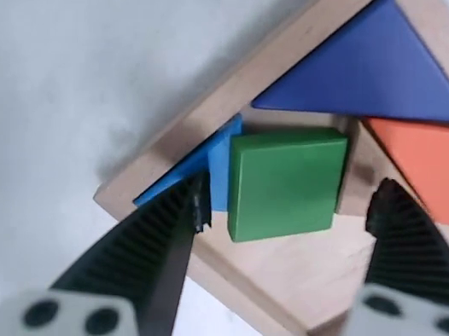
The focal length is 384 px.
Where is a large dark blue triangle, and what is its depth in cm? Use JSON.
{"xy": [375, 63], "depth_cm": 10.8}
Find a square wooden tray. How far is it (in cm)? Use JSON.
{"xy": [248, 84], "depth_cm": 11.2}
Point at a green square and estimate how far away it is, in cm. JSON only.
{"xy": [285, 182], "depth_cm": 12.1}
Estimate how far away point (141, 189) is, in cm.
12.7
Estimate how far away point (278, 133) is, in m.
0.122
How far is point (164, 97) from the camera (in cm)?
12.3
